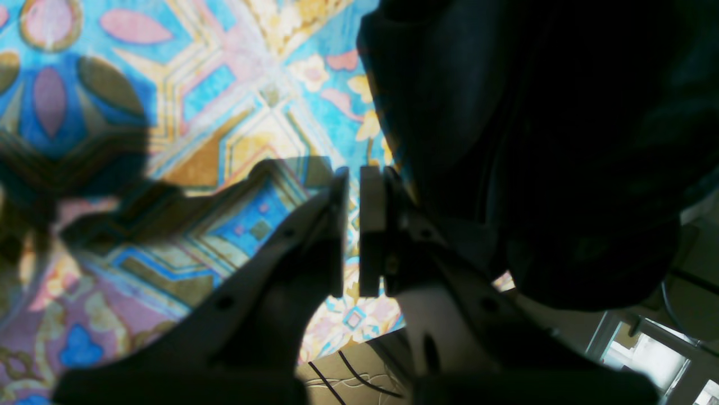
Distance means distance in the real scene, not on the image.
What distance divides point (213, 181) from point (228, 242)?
0.027 m

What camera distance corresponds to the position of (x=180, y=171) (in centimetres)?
10.6

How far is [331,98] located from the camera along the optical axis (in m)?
0.126

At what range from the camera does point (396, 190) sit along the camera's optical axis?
0.330 feet

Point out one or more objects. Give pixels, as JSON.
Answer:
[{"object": "T-shirt", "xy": [506, 140]}]

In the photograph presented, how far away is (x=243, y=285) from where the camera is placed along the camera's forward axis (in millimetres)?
67

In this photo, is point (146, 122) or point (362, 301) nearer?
point (146, 122)

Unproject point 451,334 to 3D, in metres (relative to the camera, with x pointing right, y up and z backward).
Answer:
(0.019, -0.028, -0.066)

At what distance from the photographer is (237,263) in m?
0.131

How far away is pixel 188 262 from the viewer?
0.119m

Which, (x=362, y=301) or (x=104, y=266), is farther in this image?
(x=362, y=301)

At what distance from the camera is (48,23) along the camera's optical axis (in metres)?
0.076

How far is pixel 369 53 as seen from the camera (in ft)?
0.412

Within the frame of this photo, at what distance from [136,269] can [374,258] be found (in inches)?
3.42

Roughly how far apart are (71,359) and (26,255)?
44 mm

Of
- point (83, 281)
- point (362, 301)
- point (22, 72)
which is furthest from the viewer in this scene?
point (362, 301)

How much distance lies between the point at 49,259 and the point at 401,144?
0.136 m

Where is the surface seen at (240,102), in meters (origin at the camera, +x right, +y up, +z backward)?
(-0.045, 0.037, -0.108)
